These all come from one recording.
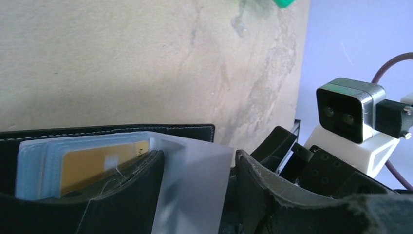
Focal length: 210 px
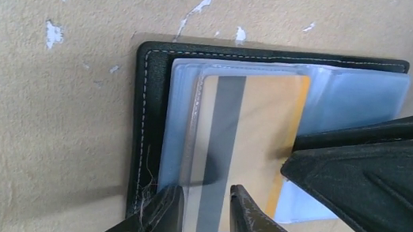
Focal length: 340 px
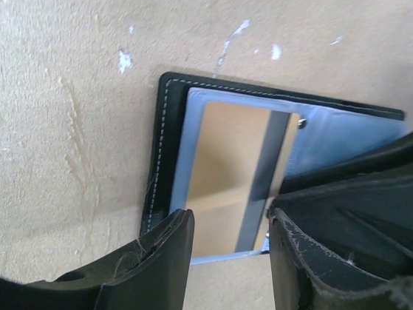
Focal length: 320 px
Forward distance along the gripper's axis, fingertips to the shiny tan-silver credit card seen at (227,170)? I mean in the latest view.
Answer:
Moving straight along its axis, the tool tip reaches the level of the shiny tan-silver credit card seen at (227,170) after 2.6cm.
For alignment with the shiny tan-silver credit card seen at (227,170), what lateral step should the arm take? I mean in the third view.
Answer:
I need to move sideways to line up with the shiny tan-silver credit card seen at (227,170), and the move is 0.2cm to the left.
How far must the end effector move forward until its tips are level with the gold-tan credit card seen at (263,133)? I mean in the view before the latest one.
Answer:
Moving straight along its axis, the tool tip reaches the level of the gold-tan credit card seen at (263,133) after 2.6cm.
